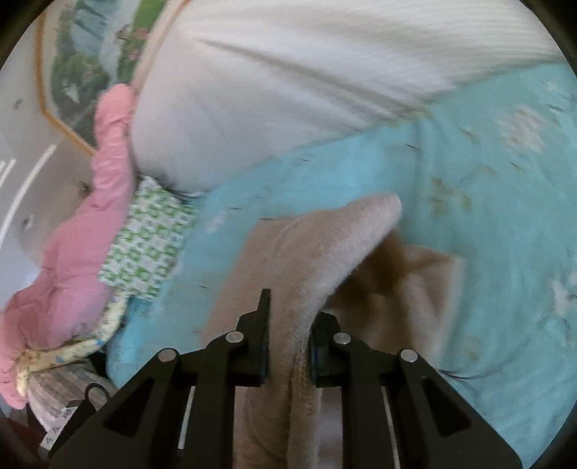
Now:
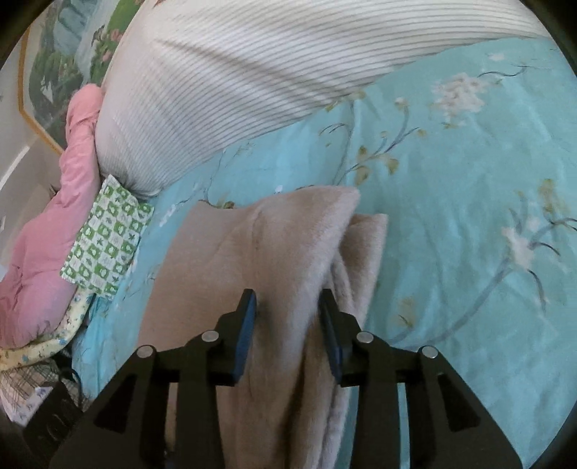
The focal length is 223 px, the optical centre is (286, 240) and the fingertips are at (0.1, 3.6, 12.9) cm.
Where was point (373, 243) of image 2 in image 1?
[450, 285]
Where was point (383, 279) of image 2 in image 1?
[459, 318]
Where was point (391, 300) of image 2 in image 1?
[461, 337]
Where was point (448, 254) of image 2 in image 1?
[508, 299]
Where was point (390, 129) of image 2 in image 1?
[461, 161]
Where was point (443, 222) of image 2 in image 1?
[506, 269]
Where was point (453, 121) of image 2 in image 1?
[518, 161]
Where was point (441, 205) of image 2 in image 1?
[506, 251]
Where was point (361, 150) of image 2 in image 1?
[433, 181]
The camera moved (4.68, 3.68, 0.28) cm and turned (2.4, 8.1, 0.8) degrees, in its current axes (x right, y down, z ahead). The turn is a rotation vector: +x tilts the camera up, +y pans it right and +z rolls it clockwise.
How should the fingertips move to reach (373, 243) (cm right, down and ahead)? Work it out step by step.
In image 1: (450, 285)
Lens distortion: too large to triangulate
Depth ≈ 13.8 cm
Right of the camera ≈ 5.7 cm
Down from the camera ≈ 0.2 cm
Offset = (right, down, depth) - fingertips = (5.7, 0.2, 13.8) - (0.1, 3.6, 12.9) = (5.6, -3.4, 0.9) cm
Between the fingers? no
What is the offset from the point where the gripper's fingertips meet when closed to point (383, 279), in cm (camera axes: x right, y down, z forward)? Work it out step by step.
In image 1: (459, 318)
Lens distortion: too large to triangulate
Depth ≈ 13.7 cm
Right of the camera ≈ 6.5 cm
Down from the camera ≈ 2.6 cm
Offset = (right, down, depth) - fingertips = (6.5, 2.6, 13.7) - (0.1, 3.6, 12.9) = (6.4, -1.0, 0.8) cm
Between the fingers? no
